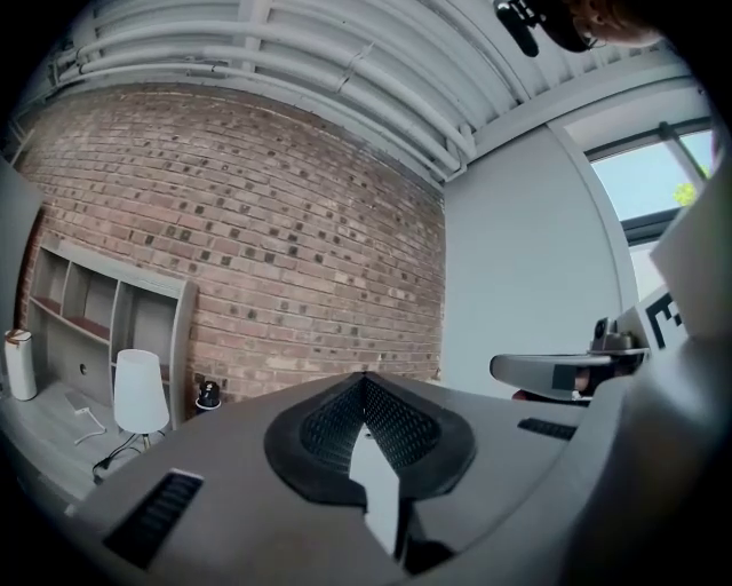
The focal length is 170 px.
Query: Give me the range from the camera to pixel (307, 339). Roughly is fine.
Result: 0.69 meters.
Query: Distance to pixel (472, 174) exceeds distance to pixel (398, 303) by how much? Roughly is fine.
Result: 0.23 meters.
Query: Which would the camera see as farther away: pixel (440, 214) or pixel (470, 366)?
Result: Pixel (440, 214).
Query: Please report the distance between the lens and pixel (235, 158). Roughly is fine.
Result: 0.57 meters.
